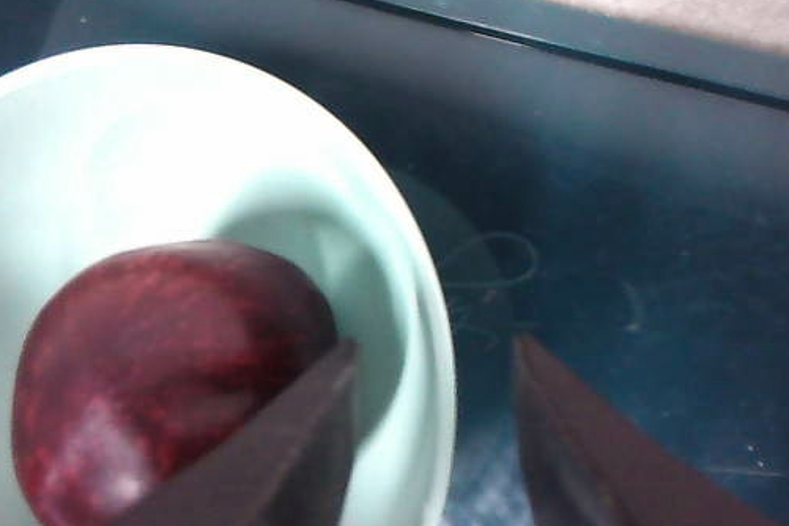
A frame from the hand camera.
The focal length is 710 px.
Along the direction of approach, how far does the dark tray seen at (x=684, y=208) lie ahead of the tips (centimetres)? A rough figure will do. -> 4 cm
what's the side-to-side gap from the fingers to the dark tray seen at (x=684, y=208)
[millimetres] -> 56 mm right
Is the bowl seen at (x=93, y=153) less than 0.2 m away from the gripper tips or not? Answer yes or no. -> Yes
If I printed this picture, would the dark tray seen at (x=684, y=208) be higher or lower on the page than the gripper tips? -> Higher
